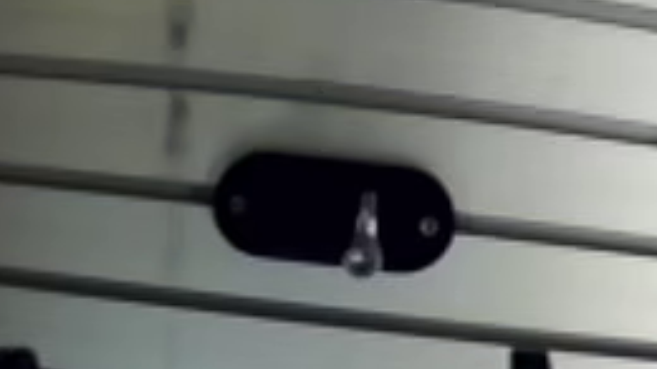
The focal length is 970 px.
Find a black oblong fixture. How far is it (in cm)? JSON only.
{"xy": [317, 208], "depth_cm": 40.8}
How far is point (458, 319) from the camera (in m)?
0.44
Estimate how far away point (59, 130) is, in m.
0.41
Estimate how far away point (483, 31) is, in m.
0.40
